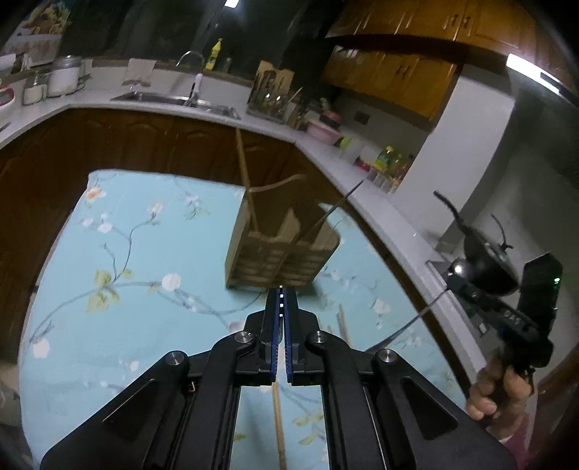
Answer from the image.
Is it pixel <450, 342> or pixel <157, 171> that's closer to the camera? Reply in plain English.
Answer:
Pixel <450, 342> is nearer.
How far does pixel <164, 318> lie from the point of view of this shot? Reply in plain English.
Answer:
The depth is 26.1 centimeters.
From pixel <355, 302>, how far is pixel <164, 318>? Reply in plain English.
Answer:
Looks like 36.1 centimeters.
